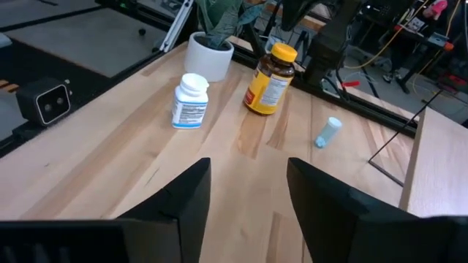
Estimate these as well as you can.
Horizontally, the gripper falls on this side of the white bottle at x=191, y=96 in the photo: right
Looking at the gripper, you'd find the white cap at x=194, y=81 off to the left in this shot.
